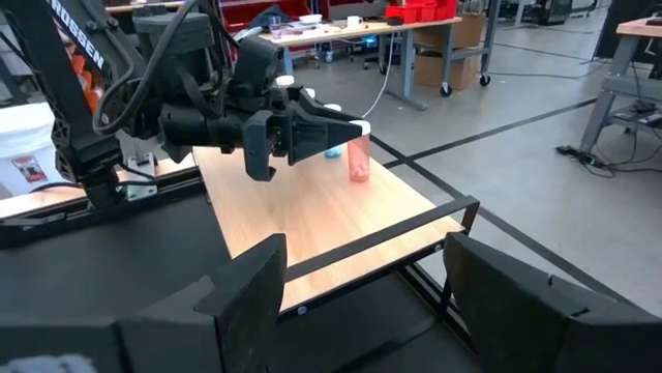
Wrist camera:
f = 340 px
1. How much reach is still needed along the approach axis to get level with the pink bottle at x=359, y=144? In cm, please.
25.3
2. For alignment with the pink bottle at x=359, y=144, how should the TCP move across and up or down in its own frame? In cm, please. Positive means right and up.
(1.7, -2.6)
